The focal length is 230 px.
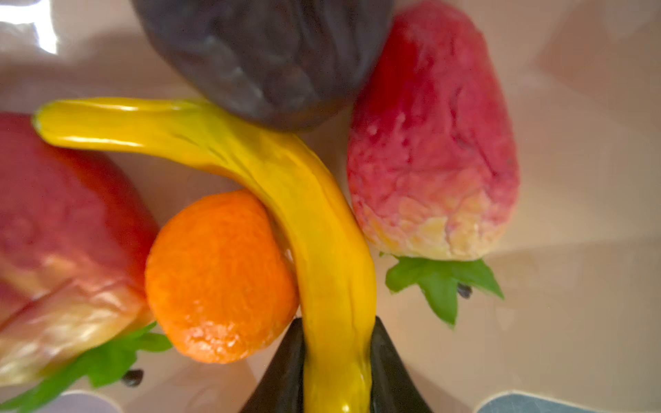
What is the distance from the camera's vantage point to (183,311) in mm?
65

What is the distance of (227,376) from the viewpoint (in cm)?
11.2

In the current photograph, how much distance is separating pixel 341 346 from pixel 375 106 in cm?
6.6

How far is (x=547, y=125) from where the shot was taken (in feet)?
0.240

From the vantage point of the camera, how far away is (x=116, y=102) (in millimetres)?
66

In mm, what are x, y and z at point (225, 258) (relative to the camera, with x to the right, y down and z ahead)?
(-32, 16, 68)

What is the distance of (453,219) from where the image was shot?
0.061 metres

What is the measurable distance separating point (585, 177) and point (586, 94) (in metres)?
0.023

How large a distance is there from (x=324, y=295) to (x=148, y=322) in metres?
0.065

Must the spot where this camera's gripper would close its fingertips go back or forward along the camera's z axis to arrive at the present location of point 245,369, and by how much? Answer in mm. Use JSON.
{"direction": "forward", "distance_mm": 20}

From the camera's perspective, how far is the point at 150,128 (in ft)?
0.220

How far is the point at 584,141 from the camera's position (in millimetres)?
69

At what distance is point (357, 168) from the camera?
0.223 feet

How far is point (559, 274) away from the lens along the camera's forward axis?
83 millimetres

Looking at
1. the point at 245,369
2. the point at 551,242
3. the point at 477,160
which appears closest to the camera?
the point at 477,160

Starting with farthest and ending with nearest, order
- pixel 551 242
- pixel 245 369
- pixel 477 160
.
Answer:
pixel 245 369 → pixel 551 242 → pixel 477 160

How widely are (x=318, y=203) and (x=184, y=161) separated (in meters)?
0.043

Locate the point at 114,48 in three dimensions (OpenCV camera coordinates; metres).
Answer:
(-0.069, -0.044, 0.073)

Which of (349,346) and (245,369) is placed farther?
(245,369)

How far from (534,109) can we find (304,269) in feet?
0.284

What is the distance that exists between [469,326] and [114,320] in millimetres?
133

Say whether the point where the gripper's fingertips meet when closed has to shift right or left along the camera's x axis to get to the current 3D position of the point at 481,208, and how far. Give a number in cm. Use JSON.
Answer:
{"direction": "right", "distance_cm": 3.9}

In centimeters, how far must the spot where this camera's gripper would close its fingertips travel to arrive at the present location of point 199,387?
7.1

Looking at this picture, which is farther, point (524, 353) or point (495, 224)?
point (524, 353)

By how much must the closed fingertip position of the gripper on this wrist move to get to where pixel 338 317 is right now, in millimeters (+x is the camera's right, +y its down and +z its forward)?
(2, -17, -24)

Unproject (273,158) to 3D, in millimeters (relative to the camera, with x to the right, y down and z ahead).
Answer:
(-18, -12, 70)
